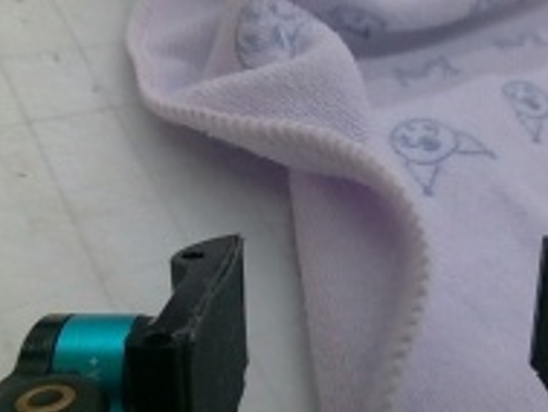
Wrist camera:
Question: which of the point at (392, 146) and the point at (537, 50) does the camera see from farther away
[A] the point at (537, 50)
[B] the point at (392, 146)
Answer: [A]

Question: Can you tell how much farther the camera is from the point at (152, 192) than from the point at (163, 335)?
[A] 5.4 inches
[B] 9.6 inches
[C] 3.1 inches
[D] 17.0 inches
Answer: [C]

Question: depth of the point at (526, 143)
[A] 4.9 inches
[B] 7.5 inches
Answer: [B]

